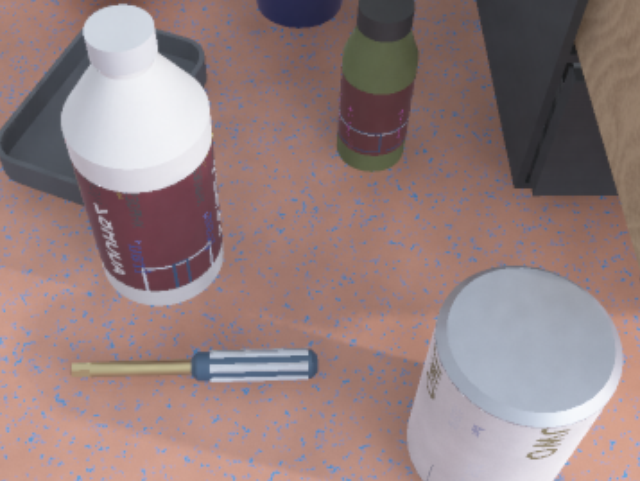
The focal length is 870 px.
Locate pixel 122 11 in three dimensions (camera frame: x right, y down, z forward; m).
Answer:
(-0.085, -0.098, 0.373)

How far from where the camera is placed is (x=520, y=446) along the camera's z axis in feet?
1.144

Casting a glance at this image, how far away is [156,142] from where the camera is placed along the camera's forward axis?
38.7cm

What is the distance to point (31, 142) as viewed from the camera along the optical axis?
546mm

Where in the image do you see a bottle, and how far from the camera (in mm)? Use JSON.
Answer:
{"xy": [377, 81], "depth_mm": 483}

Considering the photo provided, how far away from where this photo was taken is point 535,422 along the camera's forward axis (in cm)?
33.3

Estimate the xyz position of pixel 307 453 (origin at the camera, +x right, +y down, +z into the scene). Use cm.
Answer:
(-0.7, 10.6, 43.5)

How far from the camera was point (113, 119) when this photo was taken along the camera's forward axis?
0.380m

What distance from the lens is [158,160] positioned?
38.9 centimetres

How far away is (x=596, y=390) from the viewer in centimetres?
33.9

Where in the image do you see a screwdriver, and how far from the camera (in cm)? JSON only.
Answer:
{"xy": [214, 367], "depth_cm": 44.4}

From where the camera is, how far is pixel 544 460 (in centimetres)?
36.3
